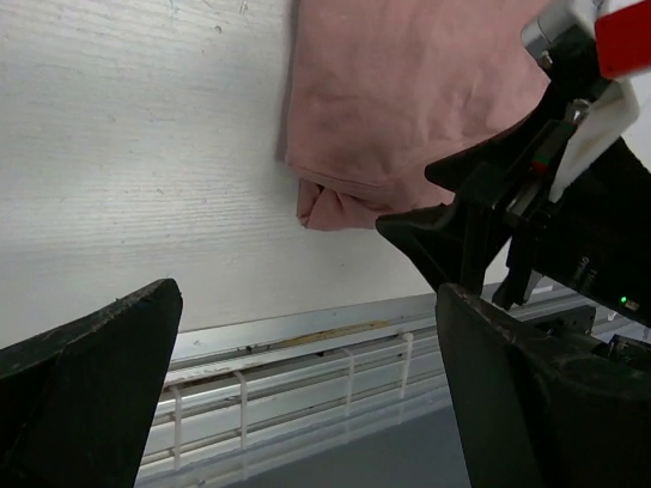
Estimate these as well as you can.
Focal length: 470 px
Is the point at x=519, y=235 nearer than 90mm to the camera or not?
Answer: No
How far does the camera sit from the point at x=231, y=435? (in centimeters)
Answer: 36.1cm
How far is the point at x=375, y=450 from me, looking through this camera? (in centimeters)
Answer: 46.3cm
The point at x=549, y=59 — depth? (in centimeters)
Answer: 16.0cm
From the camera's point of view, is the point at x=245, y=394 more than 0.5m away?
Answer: No
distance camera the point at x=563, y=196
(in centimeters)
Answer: 20.0cm
